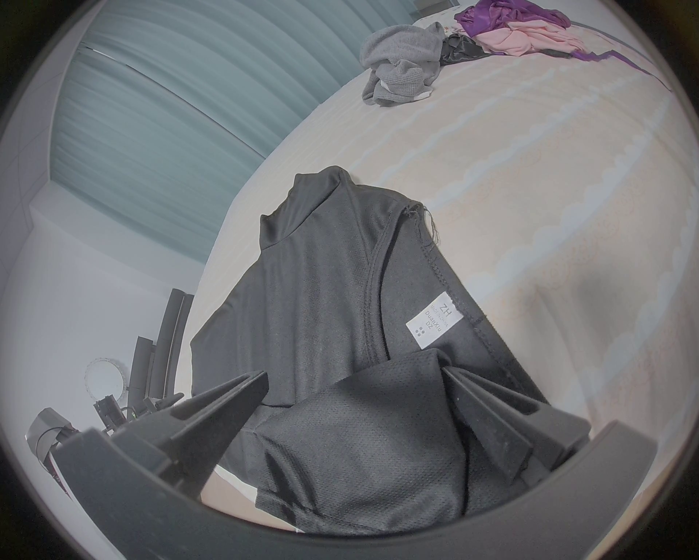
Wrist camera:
**Question:** What's the camera depth reading for the surface at <406, 253>? Tell me briefly.
**Answer:** The depth at the surface at <406, 253> is 13.5 cm.

**Question:** Is the surface at <507, 181> further away from the camera than the surface at <432, 162>? Write 1 for yes and 0 for no.
**Answer:** 0

**Question:** Estimate depth: the surface at <454, 143>. Answer in a sentence.
**Answer:** Relative to the camera, the surface at <454, 143> sits at a depth of 14.4 cm.

**Question:** Does the surface at <378, 121> or the surface at <320, 374> sit farther from the camera? Answer in a sentence.
**Answer:** When the surface at <378, 121> and the surface at <320, 374> are compared by camera distance, the farther is the surface at <378, 121>.

**Question:** What's the length of the vector from the surface at <406, 253> to the surface at <507, 181>? Reply in plain English.
**Answer:** Straight-line distance, the surface at <406, 253> to the surface at <507, 181>: 9.6 cm.

**Question:** Work out how far the surface at <228, 192> is from the camera's viewpoint. Answer in a sentence.
**Answer:** The camera is separated from the surface at <228, 192> by 148.2 cm.

